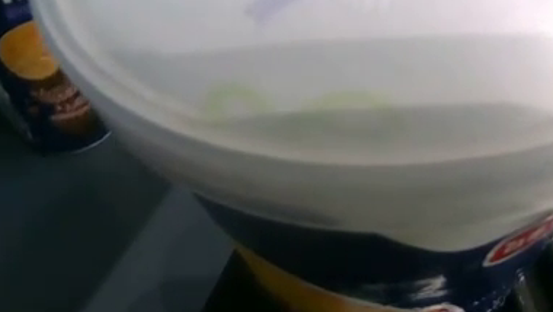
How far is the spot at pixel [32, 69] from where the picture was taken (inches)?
12.4 in or so.

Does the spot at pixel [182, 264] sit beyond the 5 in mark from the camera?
yes

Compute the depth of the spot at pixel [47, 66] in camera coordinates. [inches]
12.4 in or so.

